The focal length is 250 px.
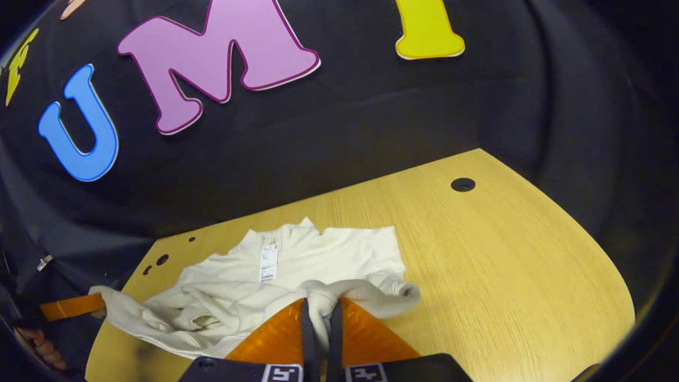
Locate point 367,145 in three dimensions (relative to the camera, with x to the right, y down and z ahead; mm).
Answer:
(65, -117, 539)

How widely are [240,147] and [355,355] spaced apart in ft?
1.617

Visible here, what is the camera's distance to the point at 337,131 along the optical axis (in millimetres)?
503

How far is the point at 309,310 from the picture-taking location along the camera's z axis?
0.380 ft

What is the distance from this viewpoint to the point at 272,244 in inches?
19.06

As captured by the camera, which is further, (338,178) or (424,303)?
(338,178)

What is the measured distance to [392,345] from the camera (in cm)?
8.2

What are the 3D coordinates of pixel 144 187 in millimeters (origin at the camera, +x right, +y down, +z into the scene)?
(-509, -13, 487)

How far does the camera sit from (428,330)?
0.229m

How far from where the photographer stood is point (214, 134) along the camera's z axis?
440 mm

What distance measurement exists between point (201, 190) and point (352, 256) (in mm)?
421

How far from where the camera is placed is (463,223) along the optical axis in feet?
1.223

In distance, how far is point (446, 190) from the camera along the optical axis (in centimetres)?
47.2

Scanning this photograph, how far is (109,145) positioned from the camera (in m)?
0.364

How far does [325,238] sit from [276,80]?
34.8cm

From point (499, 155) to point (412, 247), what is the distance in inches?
18.34

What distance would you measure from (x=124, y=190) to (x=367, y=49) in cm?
72.6

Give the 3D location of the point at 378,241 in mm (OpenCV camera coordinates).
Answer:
(66, 94, 386)

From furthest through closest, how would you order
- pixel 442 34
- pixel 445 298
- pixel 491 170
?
pixel 491 170 → pixel 442 34 → pixel 445 298

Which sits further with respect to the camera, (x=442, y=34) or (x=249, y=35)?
(x=442, y=34)

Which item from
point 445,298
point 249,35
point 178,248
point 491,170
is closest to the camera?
point 445,298

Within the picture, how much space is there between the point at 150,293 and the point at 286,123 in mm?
592

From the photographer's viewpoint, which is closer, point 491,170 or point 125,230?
point 491,170
